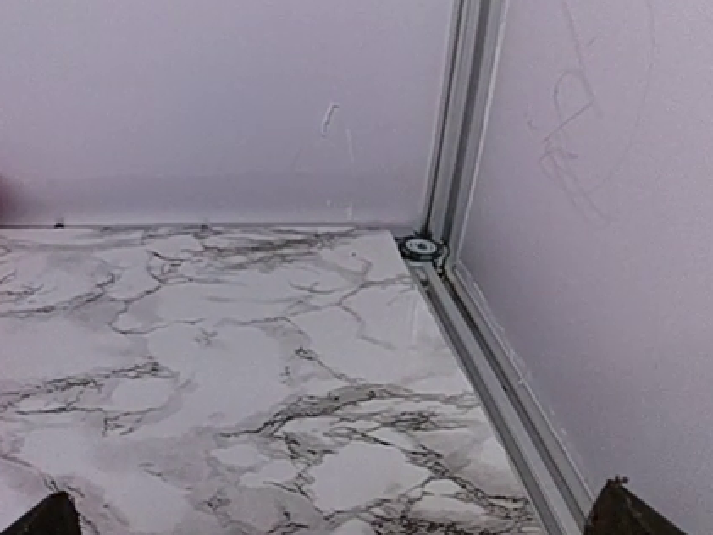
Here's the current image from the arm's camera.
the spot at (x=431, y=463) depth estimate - 277 millimeters
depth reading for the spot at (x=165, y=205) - 483 millimeters
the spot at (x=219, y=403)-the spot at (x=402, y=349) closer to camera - the spot at (x=219, y=403)
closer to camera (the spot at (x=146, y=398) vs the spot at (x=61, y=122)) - the spot at (x=146, y=398)
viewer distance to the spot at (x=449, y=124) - 485 millimeters
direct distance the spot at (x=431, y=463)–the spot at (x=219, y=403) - 113 millimeters
